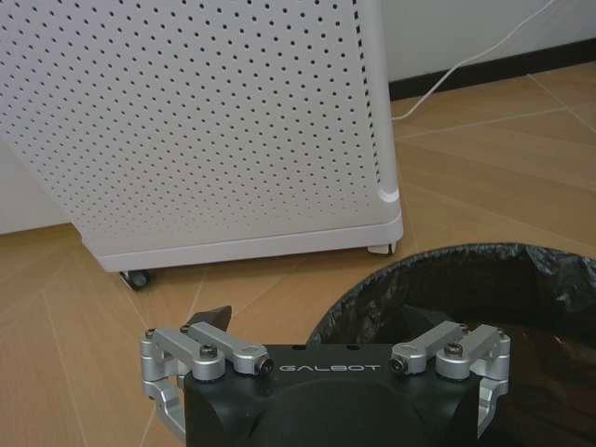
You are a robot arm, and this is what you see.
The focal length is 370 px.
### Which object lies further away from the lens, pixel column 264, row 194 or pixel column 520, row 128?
Pixel column 520, row 128

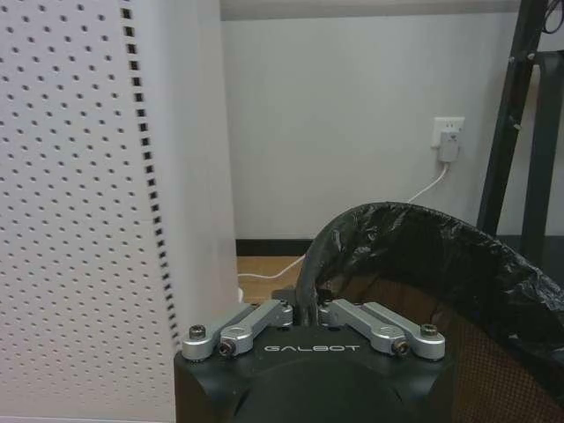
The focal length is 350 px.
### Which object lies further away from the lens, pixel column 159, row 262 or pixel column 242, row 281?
Pixel column 242, row 281

